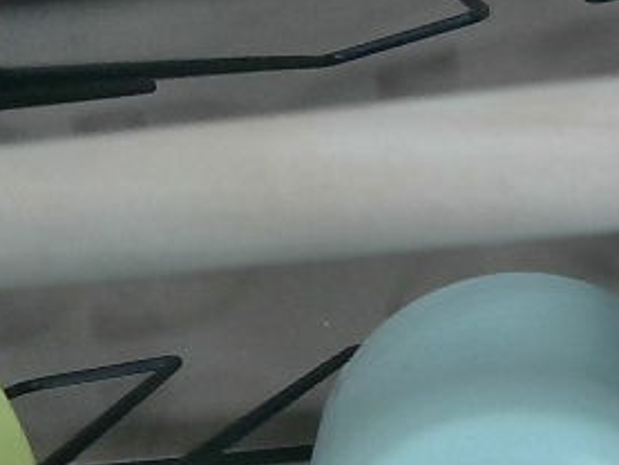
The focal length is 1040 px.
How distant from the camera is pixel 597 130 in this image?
8.7cm

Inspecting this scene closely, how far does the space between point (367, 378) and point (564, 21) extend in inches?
5.38

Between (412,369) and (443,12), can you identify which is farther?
(443,12)

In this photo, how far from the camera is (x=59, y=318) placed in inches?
11.71

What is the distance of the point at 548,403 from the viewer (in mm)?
119

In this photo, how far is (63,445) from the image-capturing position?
11.47 inches

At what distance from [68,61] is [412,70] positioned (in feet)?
0.312

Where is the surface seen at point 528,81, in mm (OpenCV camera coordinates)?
(56, -39, 261)

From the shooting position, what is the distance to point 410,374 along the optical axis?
0.144 metres

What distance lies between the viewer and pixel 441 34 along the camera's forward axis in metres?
0.266

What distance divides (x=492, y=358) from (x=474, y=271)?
13.4cm

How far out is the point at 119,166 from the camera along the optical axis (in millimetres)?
99

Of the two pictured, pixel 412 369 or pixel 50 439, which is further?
pixel 50 439

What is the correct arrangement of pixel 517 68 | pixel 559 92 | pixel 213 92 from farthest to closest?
pixel 213 92 > pixel 517 68 > pixel 559 92

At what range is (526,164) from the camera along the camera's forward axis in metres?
0.089

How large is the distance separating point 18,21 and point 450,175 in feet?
0.756

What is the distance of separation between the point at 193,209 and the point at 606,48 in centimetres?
18.7

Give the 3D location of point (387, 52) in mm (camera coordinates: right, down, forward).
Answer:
(20, -47, 270)

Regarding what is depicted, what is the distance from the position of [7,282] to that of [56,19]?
20.3cm

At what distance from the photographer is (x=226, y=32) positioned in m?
0.280

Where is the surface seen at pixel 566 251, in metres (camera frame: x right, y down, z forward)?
(0.066, 0.005, 0.261)

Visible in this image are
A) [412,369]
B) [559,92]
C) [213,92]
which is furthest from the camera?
[213,92]

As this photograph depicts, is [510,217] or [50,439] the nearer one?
[510,217]
